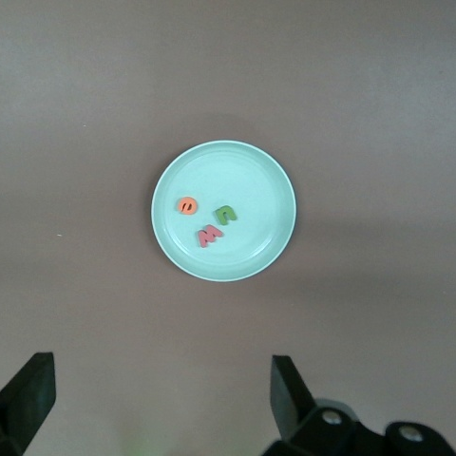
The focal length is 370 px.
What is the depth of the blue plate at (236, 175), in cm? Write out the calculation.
Actual span ≈ 19.8 cm
Edges: (151, 210), (295, 210)
Span in pixels = 295 − 151 = 144 px
Distance from the camera = focal length × actual span / span in pixels = 370 × 19.8 / 144 = 50.9 cm
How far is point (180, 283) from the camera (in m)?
0.559
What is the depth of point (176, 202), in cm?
52.2
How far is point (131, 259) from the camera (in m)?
0.552
